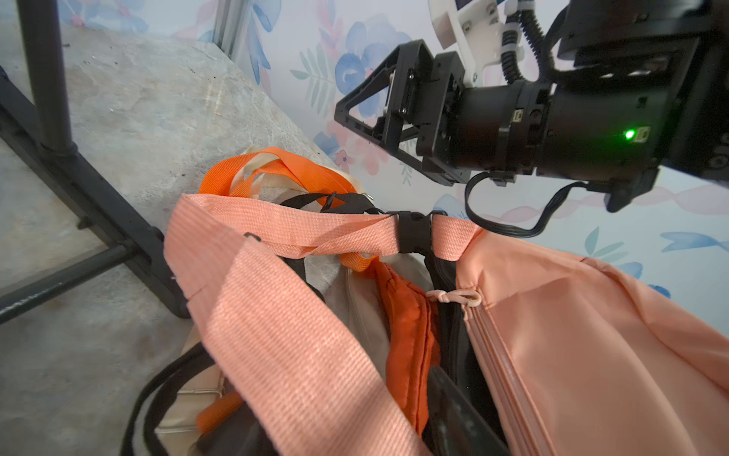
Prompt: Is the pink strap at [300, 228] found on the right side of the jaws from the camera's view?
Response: Nope

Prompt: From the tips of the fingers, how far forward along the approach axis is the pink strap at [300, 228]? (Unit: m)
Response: Around 0.170 m forward.

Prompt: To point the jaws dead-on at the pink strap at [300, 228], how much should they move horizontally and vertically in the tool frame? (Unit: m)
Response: The gripper should go 0.060 m left and 0.026 m down.

